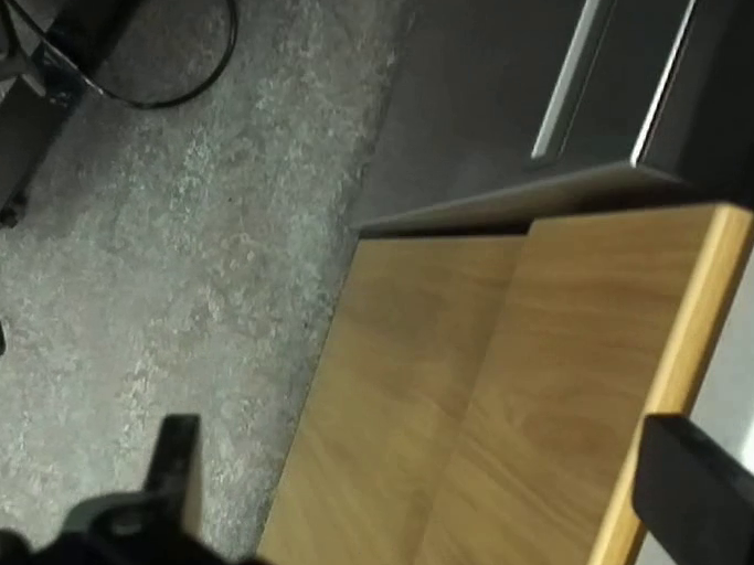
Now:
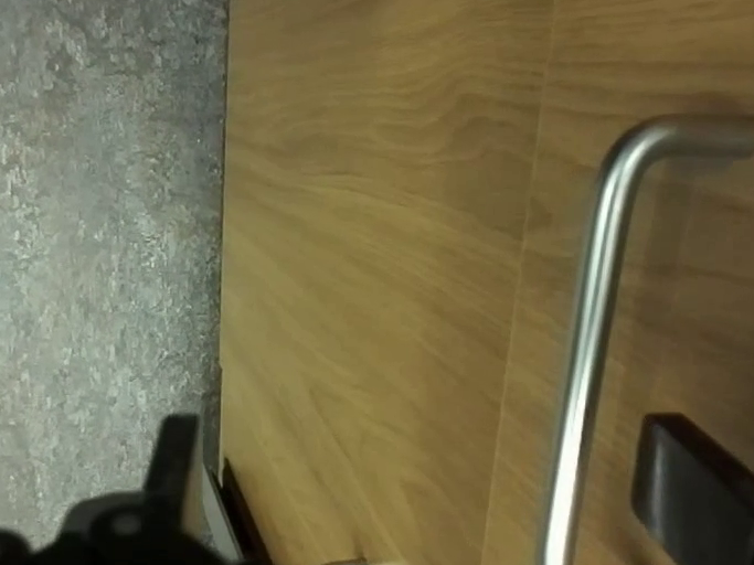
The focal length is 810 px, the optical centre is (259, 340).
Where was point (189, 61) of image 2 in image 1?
[295, 338]
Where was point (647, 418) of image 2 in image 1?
on the gripper
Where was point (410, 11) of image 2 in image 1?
[410, 415]
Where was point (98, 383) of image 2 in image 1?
hidden
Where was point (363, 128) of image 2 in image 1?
[373, 466]
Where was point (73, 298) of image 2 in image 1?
hidden
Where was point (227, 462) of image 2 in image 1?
out of view
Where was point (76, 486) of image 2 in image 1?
out of view
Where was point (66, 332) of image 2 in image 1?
hidden
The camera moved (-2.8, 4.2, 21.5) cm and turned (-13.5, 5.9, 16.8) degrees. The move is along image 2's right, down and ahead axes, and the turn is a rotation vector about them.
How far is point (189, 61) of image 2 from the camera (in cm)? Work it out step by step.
In image 1: (295, 338)
Lens distortion: small
With the camera's turn undone = (295, 338) rotated by (13.5, -5.9, -16.8) degrees = (181, 148)
Shift in y = 148 - 61 = 87 px
Pixels from centre = 148 - 340 = -192 px
Depth = (focal length * move down - pixels from centre * move ahead) / shift = (810 * 4.2 - (-192) * 21.5) / 87 = (3402 - (-4128)) / 87 = 7530 / 87 = 86.6 cm
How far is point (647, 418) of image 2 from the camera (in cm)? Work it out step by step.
In image 1: it moves with the camera, so can't triangulate
Depth: about 15.7 cm
